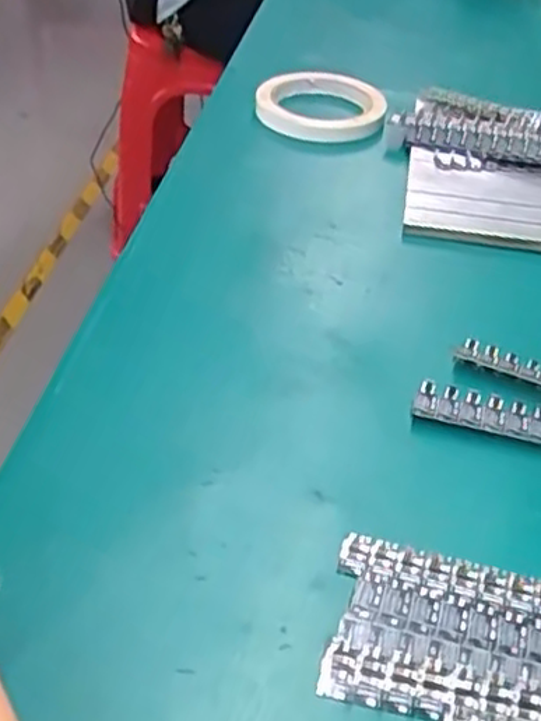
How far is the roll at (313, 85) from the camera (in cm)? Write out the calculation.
Opposite edges: (255, 100), (386, 112)
Actual span ~ 10.5 cm
Span in pixels = sqrt((386 - 255)**2 + (112 - 100)**2) = 132 px
Focal length ~ 830 px
Distance = focal length * actual span / span in pixels = 830 * 10.5 / 132 = 66.0 cm
